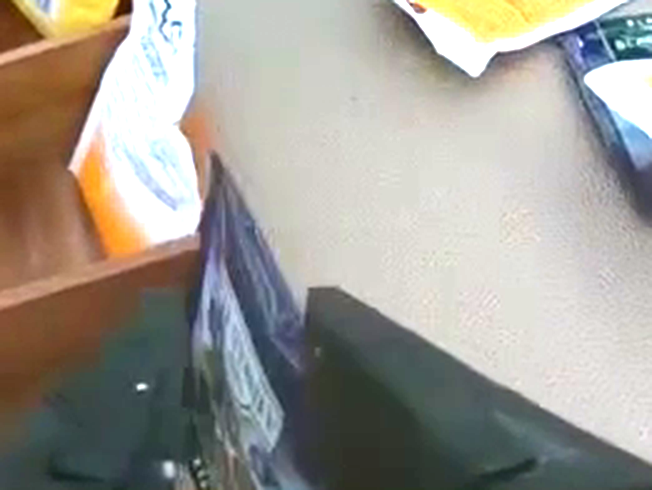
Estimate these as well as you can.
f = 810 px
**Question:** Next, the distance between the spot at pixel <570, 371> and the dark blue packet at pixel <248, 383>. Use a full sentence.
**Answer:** Taking depth into account, the spot at pixel <570, 371> and the dark blue packet at pixel <248, 383> are 10.4 cm apart.

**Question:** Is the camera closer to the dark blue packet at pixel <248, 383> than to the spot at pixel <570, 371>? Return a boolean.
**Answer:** true

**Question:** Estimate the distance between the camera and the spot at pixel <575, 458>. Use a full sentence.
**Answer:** The image puts the spot at pixel <575, 458> at a depth of 6.8 cm.

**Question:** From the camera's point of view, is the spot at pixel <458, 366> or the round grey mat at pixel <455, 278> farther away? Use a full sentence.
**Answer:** Of the round grey mat at pixel <455, 278> and the spot at pixel <458, 366>, the one farther from the camera is the round grey mat at pixel <455, 278>.

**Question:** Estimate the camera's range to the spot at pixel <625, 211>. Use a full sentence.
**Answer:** As far as I can tell, the spot at pixel <625, 211> is 22.6 cm from the camera.

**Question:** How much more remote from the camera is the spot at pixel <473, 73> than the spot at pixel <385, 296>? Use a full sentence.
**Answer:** The distance from the camera to the spot at pixel <473, 73> exceeds that to the spot at pixel <385, 296> by 3.5 cm.

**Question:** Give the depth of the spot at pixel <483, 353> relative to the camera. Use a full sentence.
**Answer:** Measured from the camera, the spot at pixel <483, 353> is 20.5 cm away.

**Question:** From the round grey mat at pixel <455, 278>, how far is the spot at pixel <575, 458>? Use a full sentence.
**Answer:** In the real scene, the round grey mat at pixel <455, 278> and the spot at pixel <575, 458> are separated by 15.0 cm, point to point.

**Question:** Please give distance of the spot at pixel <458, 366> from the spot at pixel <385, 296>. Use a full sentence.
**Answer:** The real-world distance between the spot at pixel <458, 366> and the spot at pixel <385, 296> is approximately 13.0 cm.

